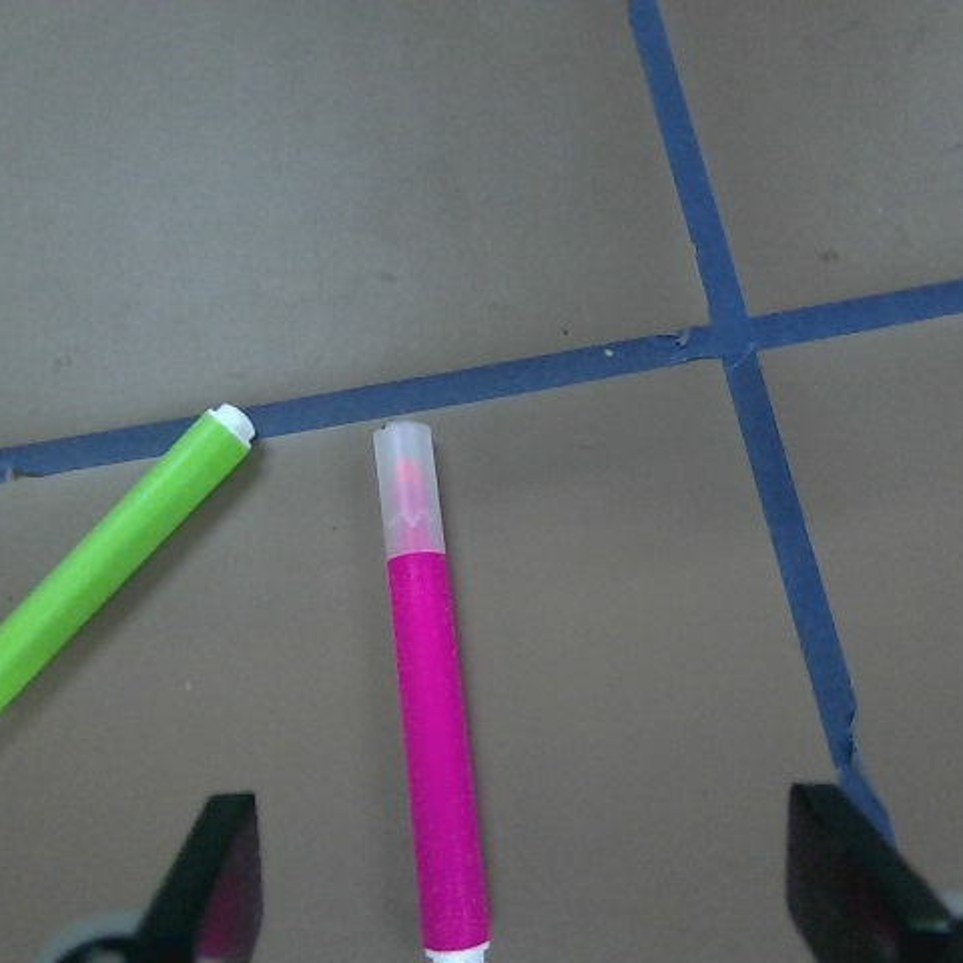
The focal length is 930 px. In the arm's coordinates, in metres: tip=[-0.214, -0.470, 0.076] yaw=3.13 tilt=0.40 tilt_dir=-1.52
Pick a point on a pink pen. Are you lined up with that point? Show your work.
Pink pen: pixel (452, 901)
Spot straight below the gripper: (509, 800)
Error right in the image ≈ -0.014 m
Error up in the image ≈ -0.021 m
Image right, in the arm's axes = (cos(yaw), sin(yaw)) = (cos(3.13), sin(3.13)) = (-1.000, 0.012)
Image up, in the arm's axes = (-sin(yaw), cos(yaw)) = (-0.012, -1.000)
Move = error right × image right + error up × image up = -0.014 × (-1.000, 0.012) + (-0.021) × (-0.012, -1.000) = (0.014, 0.021) m
Target = tip + move = (-0.214, -0.470) + (0.014, 0.021) = (-0.200, -0.449) m
Distance to move = √(0.014² + 0.021²) = 0.025 m
Lined up (within 0.02 m)? 0.025 ≥ 0.02, so no
